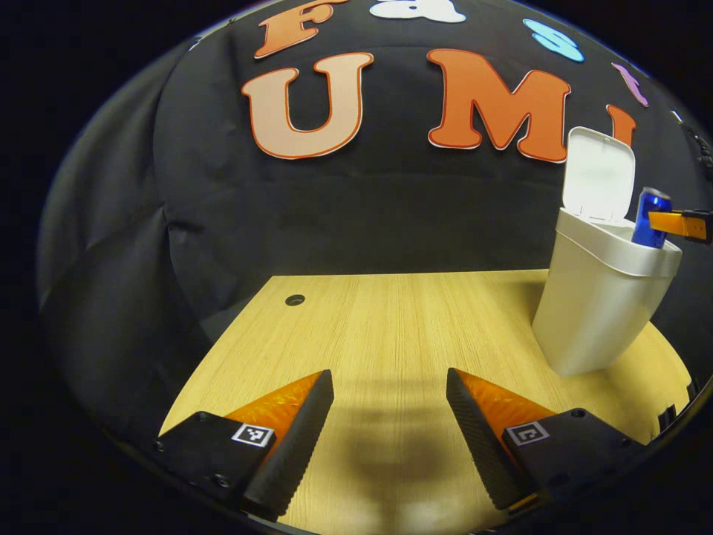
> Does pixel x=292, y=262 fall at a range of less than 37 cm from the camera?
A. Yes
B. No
B
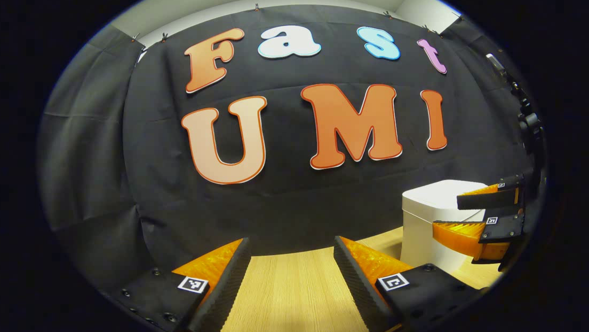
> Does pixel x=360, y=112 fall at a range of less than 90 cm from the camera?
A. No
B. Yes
B
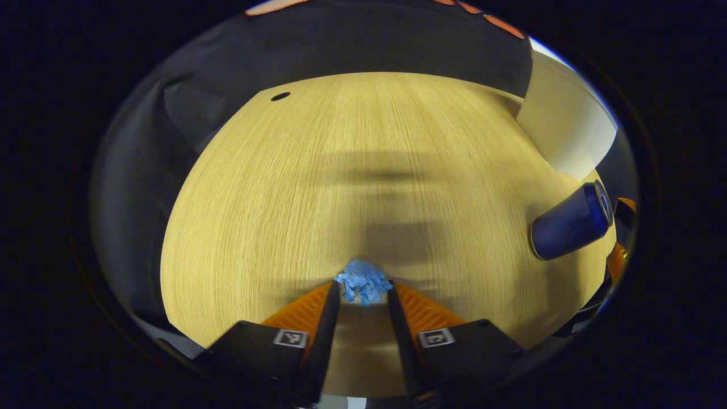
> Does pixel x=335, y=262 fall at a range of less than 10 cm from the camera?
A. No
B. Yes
A
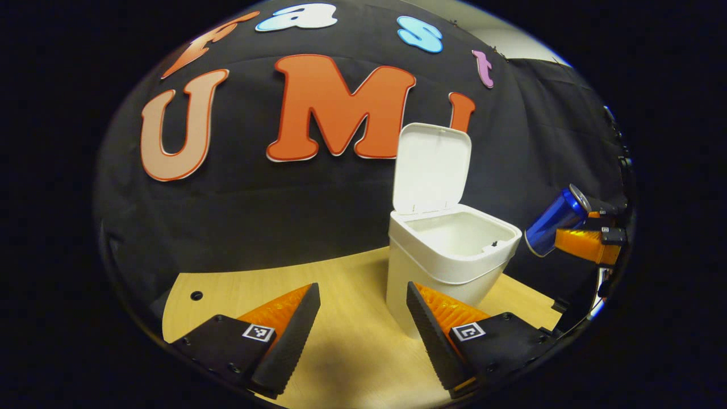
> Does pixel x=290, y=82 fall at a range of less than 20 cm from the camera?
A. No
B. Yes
A
